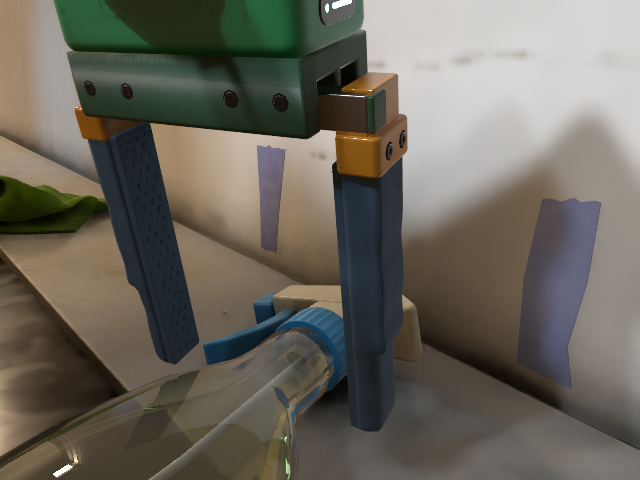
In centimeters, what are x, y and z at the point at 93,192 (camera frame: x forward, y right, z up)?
(66.3, -26.0, 5.4)

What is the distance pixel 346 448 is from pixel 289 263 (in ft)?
0.743

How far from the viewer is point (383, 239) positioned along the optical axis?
6.40 inches

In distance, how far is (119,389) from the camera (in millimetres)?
278

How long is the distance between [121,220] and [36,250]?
0.289 metres

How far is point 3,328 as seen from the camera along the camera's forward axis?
0.343 meters

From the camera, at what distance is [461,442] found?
0.792ft

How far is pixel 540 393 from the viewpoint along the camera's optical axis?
0.294 m

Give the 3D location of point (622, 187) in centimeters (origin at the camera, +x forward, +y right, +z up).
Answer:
(24.7, 12.9, 2.2)

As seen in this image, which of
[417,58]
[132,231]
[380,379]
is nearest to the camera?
[380,379]

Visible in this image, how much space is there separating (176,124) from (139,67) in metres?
0.018

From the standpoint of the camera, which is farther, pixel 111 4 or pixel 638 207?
pixel 638 207

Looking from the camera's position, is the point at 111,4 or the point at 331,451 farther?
the point at 331,451

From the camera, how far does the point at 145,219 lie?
21.2 cm

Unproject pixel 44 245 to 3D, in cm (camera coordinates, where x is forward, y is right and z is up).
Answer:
(47.0, -22.4, -0.4)

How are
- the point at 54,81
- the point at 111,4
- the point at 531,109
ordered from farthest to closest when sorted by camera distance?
1. the point at 54,81
2. the point at 531,109
3. the point at 111,4

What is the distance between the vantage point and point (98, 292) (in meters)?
0.381

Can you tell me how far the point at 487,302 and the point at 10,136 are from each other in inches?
42.22

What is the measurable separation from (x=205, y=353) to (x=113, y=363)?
51 millimetres

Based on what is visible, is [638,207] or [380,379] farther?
[638,207]

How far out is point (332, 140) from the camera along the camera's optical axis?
0.388 meters

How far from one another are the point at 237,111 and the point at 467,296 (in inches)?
8.21

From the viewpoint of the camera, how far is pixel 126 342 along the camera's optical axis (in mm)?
315
